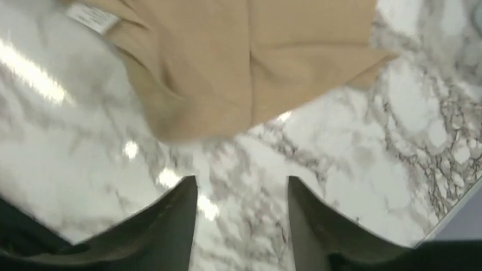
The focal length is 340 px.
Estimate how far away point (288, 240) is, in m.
0.362
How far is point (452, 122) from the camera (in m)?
0.380
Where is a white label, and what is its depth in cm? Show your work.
Pixel: (96, 19)
Endpoints: (71, 6), (112, 26)
Size in the image = sqrt((112 - 71)^2 + (26 - 6)^2) = 46 px
True size ≈ 3.5 cm
Distance = focal length * true size / size in the image = 340 * 3.5 / 46 = 25.9 cm
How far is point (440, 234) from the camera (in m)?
0.438
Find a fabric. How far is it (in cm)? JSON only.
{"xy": [245, 23], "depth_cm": 30.7}
